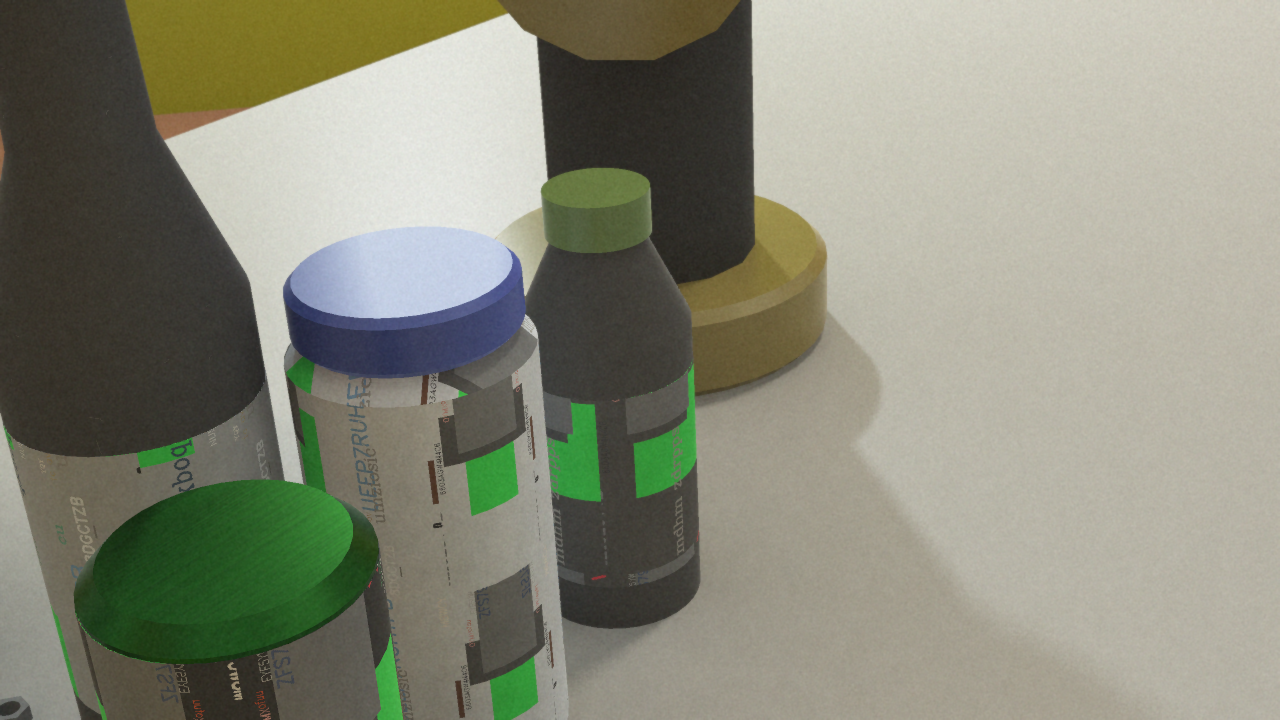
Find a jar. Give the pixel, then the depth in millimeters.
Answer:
(437, 458), 365 millimeters

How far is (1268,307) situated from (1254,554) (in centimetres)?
18.1

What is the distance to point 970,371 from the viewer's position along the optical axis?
60.8cm

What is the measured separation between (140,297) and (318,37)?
2.72 meters

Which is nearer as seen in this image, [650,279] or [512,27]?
[650,279]

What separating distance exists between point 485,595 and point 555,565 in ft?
0.10

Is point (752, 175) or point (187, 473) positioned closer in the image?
point (187, 473)

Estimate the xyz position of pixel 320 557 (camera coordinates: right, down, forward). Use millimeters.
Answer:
(-55, 34, 278)

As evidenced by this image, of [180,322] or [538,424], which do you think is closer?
[180,322]

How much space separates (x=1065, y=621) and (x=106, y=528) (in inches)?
10.66

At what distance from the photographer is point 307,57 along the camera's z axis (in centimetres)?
296.5

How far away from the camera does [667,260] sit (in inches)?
23.66

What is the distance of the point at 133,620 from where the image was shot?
0.870 feet

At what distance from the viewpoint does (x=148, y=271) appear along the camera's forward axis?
1.124 feet

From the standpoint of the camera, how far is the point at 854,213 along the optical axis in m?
0.75

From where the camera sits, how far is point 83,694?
0.39 meters

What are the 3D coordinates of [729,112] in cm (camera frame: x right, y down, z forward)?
(3.3, -9.1, 58.9)

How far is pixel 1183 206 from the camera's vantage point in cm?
74.0
